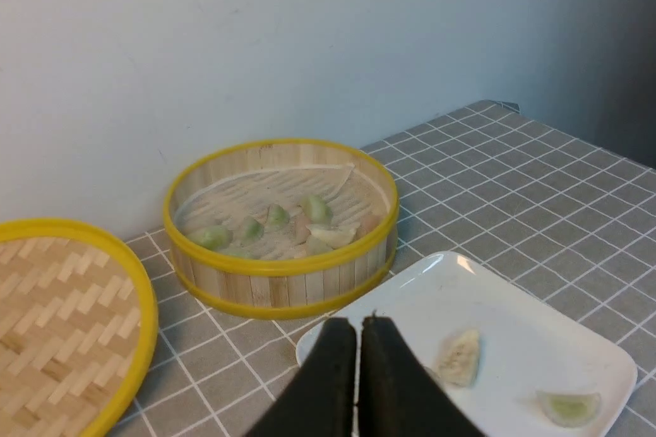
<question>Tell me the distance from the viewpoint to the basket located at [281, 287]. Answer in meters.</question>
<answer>The camera is 0.542 meters from the basket located at [281, 287].</answer>
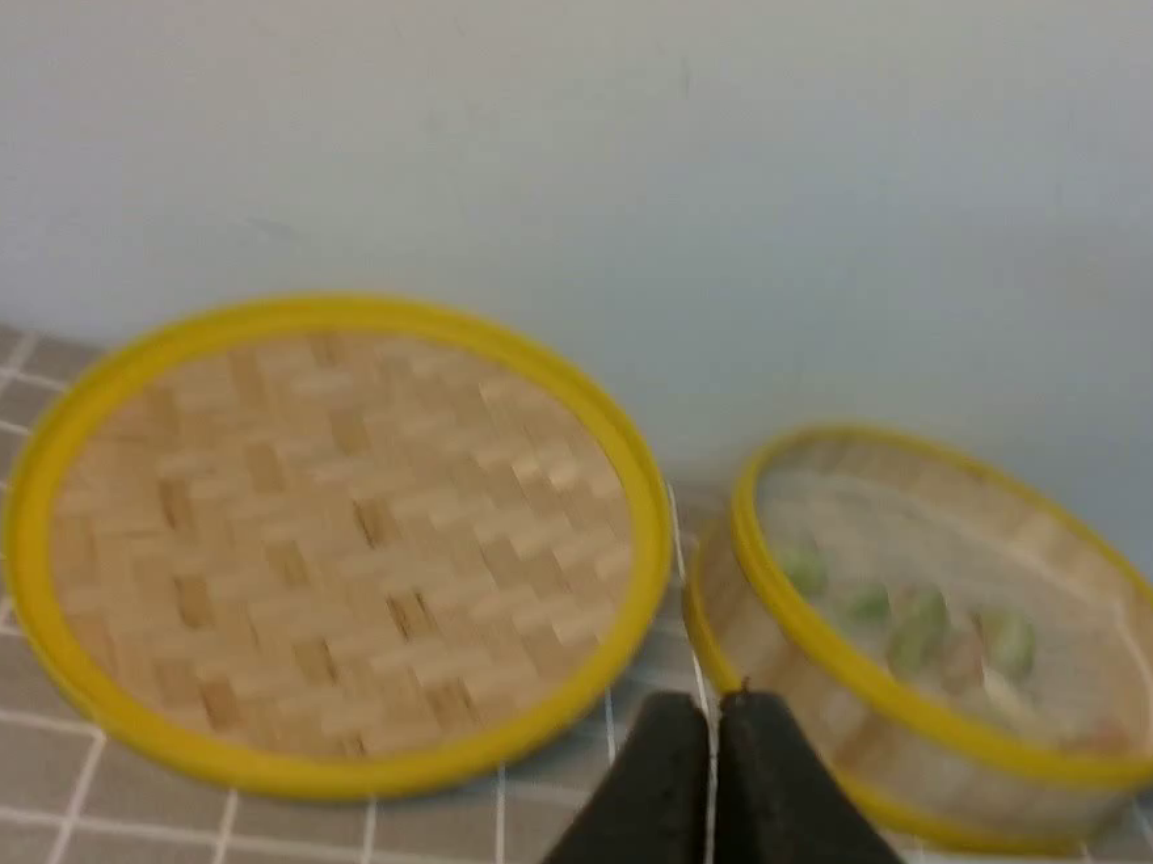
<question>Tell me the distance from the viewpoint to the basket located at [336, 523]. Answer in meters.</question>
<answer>The camera is 0.508 meters from the basket located at [336, 523].</answer>
